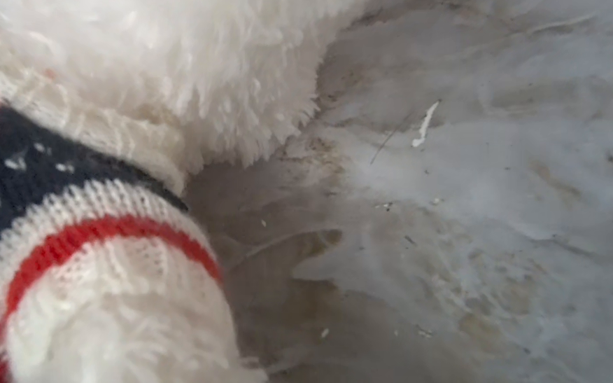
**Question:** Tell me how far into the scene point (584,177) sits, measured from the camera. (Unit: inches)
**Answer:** 6.7 in.

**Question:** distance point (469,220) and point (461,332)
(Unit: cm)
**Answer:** 3.3 cm.

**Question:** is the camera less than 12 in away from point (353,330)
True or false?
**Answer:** True.

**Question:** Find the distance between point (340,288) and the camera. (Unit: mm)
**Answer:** 159 mm.

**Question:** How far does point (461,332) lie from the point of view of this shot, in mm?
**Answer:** 153 mm.

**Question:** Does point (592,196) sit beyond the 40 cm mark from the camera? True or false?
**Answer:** False.

